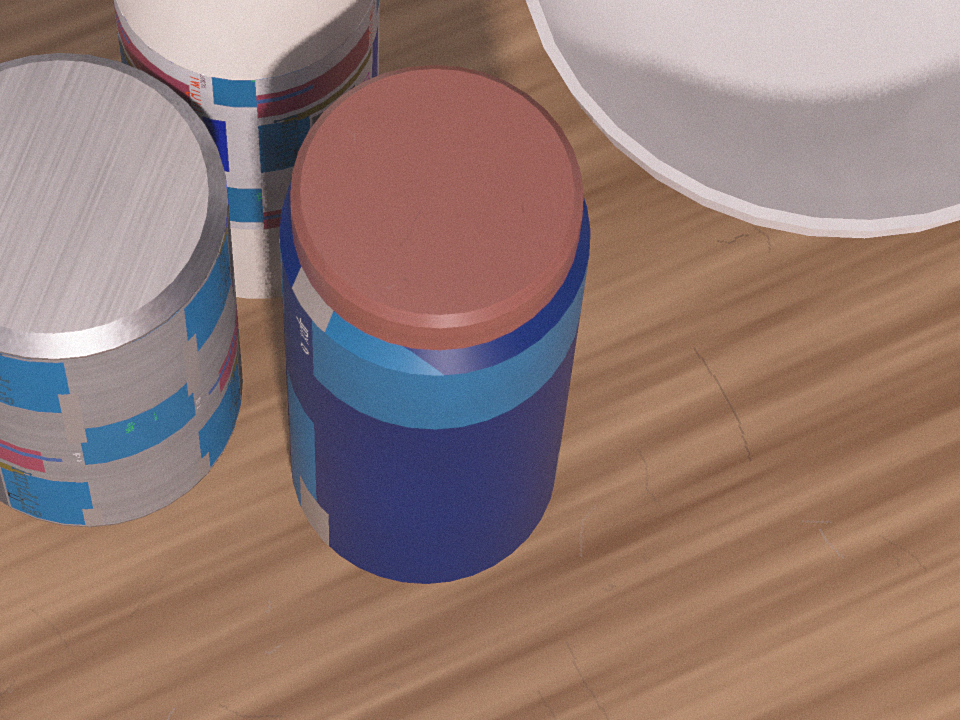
(1) Roughly how far is the jar seen at (x=430, y=319) from the surface at (x=428, y=194) in the actual scene? Give it in m.
Solution: 0.027 m
(2) Need depth of the surface at (x=276, y=293) from the camera. Give it in m.
Solution: 0.828 m
(3) Checking: how far is the surface at (x=428, y=194) from my camera right now? Give it in m.
Solution: 0.672 m
(4) Quick sanity check: the jar seen at (x=430, y=319) more than 0.3 m out from the camera? Return a boolean.
Solution: true
(5) How far does the camera sit from the surface at (x=228, y=299)? Give it in m.
Solution: 0.749 m
(6) Depth estimate for the surface at (x=245, y=54), please. Give it in m.
Solution: 0.714 m
(7) Which one is less deep in the scene, the surface at (x=551, y=330) or the surface at (x=710, y=447)?
Solution: the surface at (x=551, y=330)
(8) Tell me the distance from the viewpoint to the surface at (x=178, y=429). Give it in m.
Solution: 0.766 m
